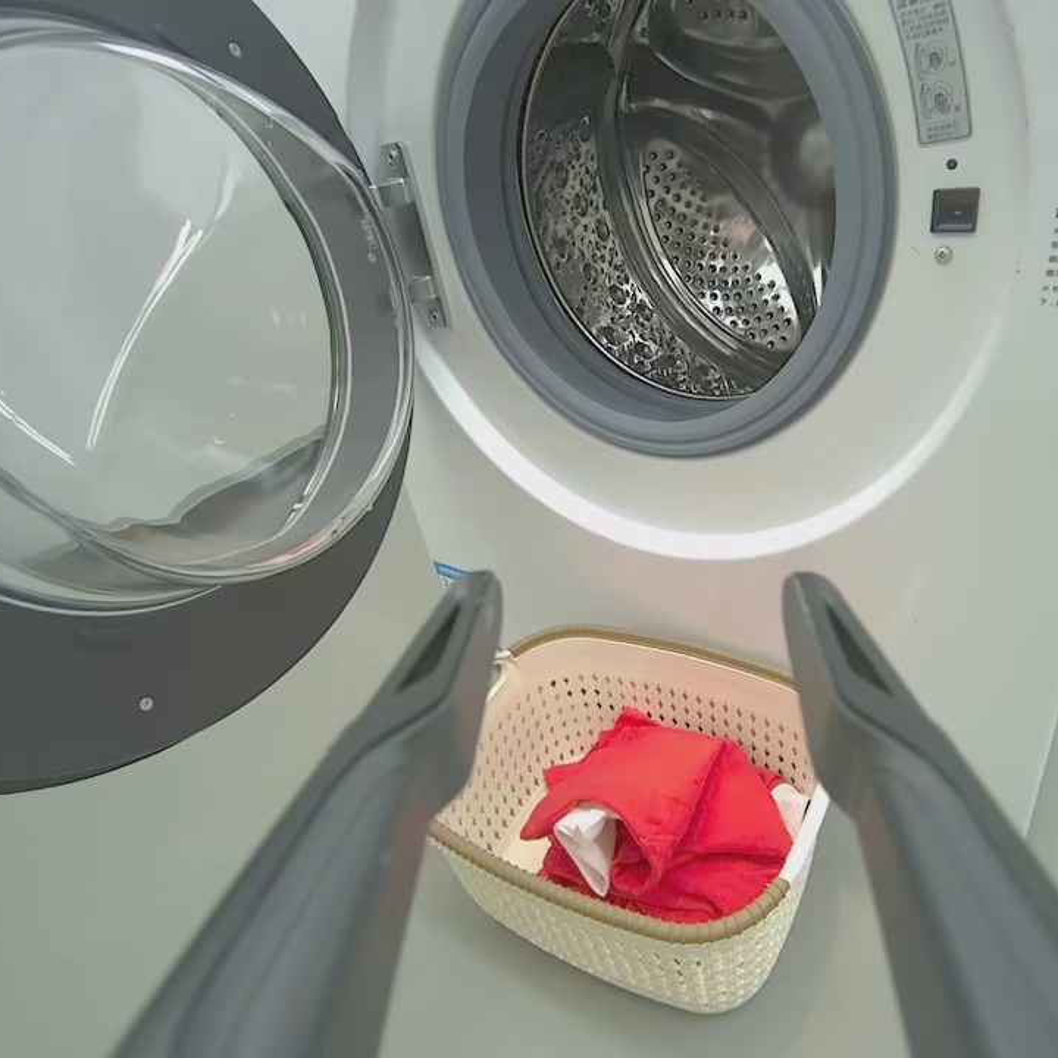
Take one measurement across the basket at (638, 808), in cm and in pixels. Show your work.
Actual size ≈ 23.7 cm
Edges: (576, 964), (700, 653)
Apparent size = √((700 − 576)² + (964 − 653)²) = 335 px
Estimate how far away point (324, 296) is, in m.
0.450
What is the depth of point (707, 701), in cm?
57.8
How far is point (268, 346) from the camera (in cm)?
43.3
